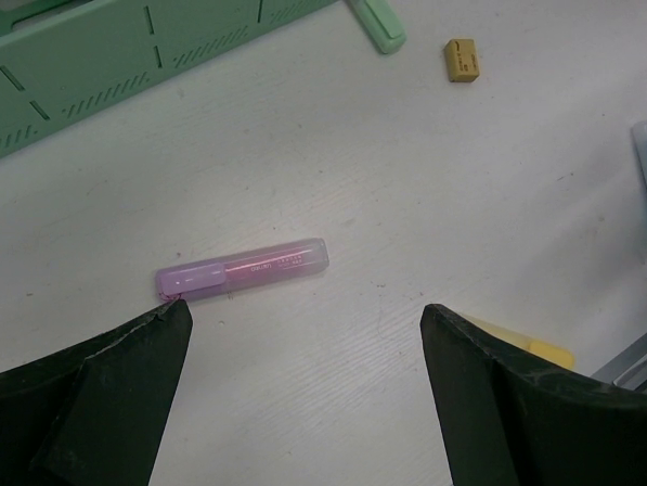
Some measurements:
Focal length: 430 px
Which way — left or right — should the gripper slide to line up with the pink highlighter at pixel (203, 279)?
left

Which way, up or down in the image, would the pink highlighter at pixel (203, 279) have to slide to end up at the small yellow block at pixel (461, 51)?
up

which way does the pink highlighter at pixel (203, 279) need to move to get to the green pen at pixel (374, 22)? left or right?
right

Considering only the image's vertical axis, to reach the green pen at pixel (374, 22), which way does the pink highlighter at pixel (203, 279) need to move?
up

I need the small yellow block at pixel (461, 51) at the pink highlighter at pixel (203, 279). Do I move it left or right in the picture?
left

